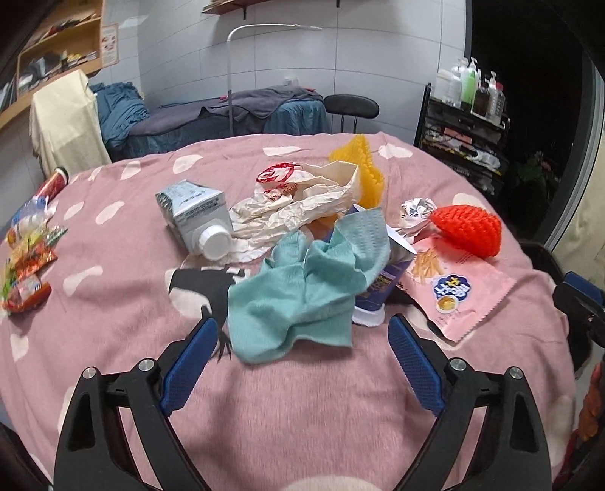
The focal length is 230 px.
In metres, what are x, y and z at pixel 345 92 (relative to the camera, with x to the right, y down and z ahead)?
(0.249, -0.962, 1.129)

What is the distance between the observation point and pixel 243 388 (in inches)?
4.59

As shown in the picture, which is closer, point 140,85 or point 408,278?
point 408,278

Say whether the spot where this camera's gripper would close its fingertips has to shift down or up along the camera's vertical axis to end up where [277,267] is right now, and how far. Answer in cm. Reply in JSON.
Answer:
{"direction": "up", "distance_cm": 2.6}

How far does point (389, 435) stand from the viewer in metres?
0.089

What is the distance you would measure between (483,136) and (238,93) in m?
1.068

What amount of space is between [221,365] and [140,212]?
0.958 ft

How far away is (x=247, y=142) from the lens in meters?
0.417

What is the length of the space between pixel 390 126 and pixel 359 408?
142.1cm

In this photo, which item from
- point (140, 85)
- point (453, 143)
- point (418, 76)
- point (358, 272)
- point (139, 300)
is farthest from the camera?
point (140, 85)

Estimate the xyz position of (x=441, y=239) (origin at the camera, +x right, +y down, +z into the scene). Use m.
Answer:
(0.151, -0.016, 0.223)

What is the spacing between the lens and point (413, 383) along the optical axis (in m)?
0.077

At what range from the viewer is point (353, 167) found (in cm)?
19.5

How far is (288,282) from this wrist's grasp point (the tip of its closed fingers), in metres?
0.021

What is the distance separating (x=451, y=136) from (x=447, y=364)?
0.825 meters

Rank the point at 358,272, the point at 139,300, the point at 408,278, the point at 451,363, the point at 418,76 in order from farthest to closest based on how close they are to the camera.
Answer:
the point at 418,76 → the point at 408,278 → the point at 139,300 → the point at 358,272 → the point at 451,363

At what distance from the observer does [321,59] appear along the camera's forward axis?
40.62 inches

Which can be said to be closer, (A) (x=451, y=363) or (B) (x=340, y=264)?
(A) (x=451, y=363)

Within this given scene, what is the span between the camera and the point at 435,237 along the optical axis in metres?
0.228

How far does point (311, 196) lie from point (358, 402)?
0.177 m

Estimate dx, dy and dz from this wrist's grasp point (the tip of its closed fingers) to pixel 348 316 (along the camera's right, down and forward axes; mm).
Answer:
(27, 3, 3)

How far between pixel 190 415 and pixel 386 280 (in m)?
0.156

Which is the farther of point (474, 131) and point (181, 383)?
point (474, 131)

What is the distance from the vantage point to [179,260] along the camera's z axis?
205 mm

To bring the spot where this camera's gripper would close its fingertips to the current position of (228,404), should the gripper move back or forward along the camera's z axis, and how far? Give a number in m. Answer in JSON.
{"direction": "back", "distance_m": 0.022}

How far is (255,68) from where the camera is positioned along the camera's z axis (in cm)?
121.5

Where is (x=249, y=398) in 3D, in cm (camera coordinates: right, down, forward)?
(-3.1, 8.3, 11.2)
